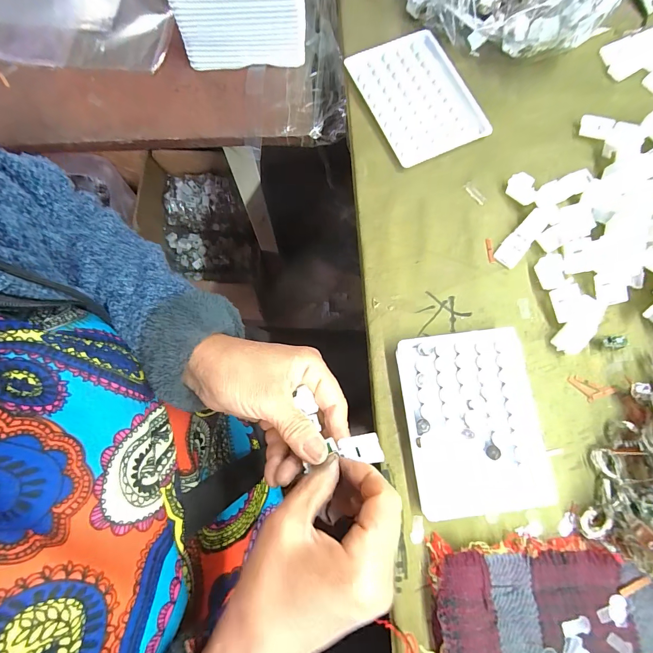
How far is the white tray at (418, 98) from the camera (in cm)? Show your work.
Opposite edges: (387, 41), (450, 151)
Actual size ≈ 12.1 cm
Apparent size = sqrt((450 - 387)^2 + (151 - 41)^2) = 127 px
Focal length ≈ 340 px
Distance = focal length * actual size / apparent size = 340 * 12.1 / 127 = 32.4 cm
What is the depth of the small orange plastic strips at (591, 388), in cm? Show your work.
Opposite edges: (567, 379), (614, 393)
Actual size ≈ 4.0 cm
Apparent size = sqrt((614 - 567)^2 + (393 - 379)^2) = 49 px
Distance = focal length * actual size / apparent size = 340 * 4.0 / 49 = 27.8 cm
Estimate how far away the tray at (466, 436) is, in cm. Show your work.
Opposite edges: (464, 331), (493, 515)
Actual size ≈ 14.1 cm
Apparent size = sqrt((493 - 464)^2 + (515 - 331)^2) = 186 px
Distance = focal length * actual size / apparent size = 340 * 14.1 / 186 = 25.8 cm
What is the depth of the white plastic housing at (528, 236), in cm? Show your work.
Opposite edges: (552, 206), (504, 267)
Actual size ≈ 6.7 cm
Apparent size = sqrt((552 - 504)^2 + (267 - 206)^2) = 78 px
Distance = focal length * actual size / apparent size = 340 * 6.7 / 78 = 29.2 cm
